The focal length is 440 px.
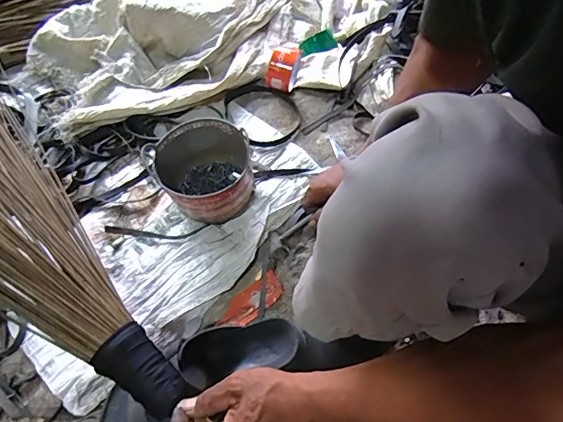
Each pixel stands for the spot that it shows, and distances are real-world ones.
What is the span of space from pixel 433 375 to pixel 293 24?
913mm

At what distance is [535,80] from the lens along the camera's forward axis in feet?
0.917

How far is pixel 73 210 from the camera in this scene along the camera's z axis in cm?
78.5

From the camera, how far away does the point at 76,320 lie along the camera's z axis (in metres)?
0.442

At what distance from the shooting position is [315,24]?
3.488 ft

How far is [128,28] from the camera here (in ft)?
3.037

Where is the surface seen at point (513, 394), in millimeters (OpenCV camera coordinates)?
(148, 117, 284)

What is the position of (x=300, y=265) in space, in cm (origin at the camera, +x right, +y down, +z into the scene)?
(3.0, 8.8, 72.0)

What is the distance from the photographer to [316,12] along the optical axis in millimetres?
1103

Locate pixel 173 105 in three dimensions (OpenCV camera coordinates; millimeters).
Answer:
(-208, -203, 854)

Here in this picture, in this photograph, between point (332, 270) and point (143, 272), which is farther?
point (143, 272)

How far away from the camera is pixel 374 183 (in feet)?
0.775

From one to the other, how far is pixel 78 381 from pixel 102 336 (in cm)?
22.1

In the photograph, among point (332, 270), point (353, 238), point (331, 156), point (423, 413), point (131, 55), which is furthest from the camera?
point (131, 55)

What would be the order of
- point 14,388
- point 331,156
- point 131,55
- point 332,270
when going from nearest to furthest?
1. point 332,270
2. point 14,388
3. point 331,156
4. point 131,55

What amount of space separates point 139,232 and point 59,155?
0.250 metres

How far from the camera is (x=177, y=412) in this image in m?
0.425

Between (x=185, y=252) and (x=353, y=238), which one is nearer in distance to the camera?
(x=353, y=238)

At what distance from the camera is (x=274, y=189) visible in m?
0.769

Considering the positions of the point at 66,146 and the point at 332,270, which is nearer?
the point at 332,270

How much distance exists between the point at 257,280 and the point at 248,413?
30.9cm

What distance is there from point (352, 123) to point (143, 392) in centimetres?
60.4

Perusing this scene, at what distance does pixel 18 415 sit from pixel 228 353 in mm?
299
